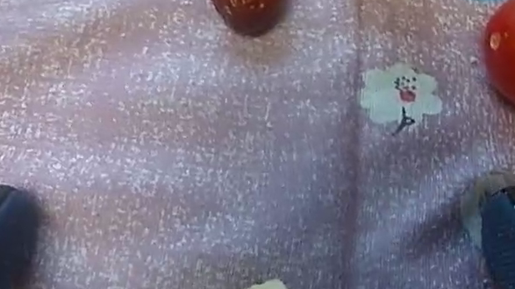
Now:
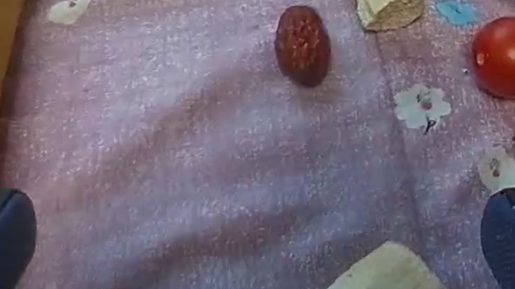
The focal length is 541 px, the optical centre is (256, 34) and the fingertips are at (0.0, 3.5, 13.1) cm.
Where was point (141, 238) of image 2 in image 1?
out of view
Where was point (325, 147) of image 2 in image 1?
[243, 121]
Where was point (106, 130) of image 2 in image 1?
out of view
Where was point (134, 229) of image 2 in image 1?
out of view
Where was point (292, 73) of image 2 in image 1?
[226, 13]
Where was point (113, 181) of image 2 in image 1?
out of view
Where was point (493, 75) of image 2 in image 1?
[511, 70]
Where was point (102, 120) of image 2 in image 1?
out of view
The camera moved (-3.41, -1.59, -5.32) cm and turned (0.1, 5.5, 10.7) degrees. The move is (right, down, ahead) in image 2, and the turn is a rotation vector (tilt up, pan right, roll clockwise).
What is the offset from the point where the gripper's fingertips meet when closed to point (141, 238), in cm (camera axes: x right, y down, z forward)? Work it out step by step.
Match in image 1: out of view, so can't triangulate
Depth by eye ≈ 15.9 cm
Right of the camera ≈ -3.6 cm
Down from the camera ≈ 6.4 cm
Offset = (right, down, depth) − fingertips = (-3.6, 6.4, 15.9) − (0.0, 3.5, 13.1) = (-3.6, 2.9, 2.8) cm
Would closing now pinch that exact spot? no
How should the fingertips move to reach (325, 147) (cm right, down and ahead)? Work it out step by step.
Match in image 1: (243, 121)
Lens distortion: small
Without the rotation = (243, 121) rotated by (-0.1, -5.5, -10.7) degrees = (208, 128)
Parallax in x = 208 − 325 = -117 px
Pixels from centre = 208 − 256 = -48 px
Depth = (focal length × move right − pixels from centre × move ahead) / parallax = (541 × (-3.41) − (-48) × (-5.32)) / (-117) = (-1844.81 − 255.36) / (-117) = -2100.17 / (-117) = 18.0 cm
Right of the camera = (x − centre x) × depth / focal length = (325 − 256) × 18.0 / 541 = 2.3 cm
Down from the camera = (y − centre y) × depth / focal length = (147 − 34) × 18.0 / 541 = 3.8 cm
Offset = (right, down, depth) − fingertips = (2.3, 3.8, 18.0) − (0.0, 3.5, 13.1) = (2.3, 0.3, 4.9) cm
Would closing now pinch that exact spot? no
